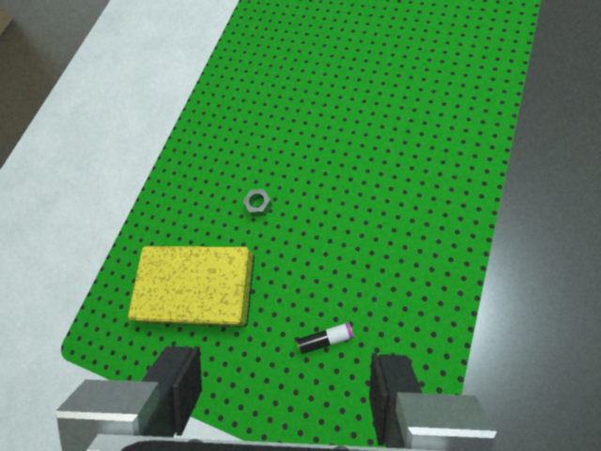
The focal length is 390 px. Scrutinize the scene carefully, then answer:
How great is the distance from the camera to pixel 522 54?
0.43 m

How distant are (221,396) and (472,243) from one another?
0.28 metres

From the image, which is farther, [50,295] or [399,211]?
[50,295]

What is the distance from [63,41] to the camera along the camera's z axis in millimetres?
1601

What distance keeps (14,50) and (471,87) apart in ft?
6.37

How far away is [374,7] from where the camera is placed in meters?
0.50

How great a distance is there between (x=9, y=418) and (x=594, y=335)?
110.8cm

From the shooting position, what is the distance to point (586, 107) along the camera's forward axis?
3.643ft

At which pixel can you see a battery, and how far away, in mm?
[325, 338], 345 mm

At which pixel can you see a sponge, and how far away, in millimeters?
[193,286], 371 millimeters

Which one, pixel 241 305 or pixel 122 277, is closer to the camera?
pixel 241 305

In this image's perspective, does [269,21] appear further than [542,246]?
No

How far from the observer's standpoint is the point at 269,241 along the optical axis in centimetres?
40.3

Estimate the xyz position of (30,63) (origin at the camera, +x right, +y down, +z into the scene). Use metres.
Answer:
(-1.112, -0.667, 1.586)

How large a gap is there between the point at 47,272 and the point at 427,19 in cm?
54.1

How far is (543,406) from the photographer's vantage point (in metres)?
0.87

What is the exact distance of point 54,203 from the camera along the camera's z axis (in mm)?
469

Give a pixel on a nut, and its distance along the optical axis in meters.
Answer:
[253,198], 0.418 meters

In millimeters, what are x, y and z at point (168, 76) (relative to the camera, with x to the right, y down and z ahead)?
(-176, -199, 514)

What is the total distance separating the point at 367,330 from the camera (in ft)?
1.17
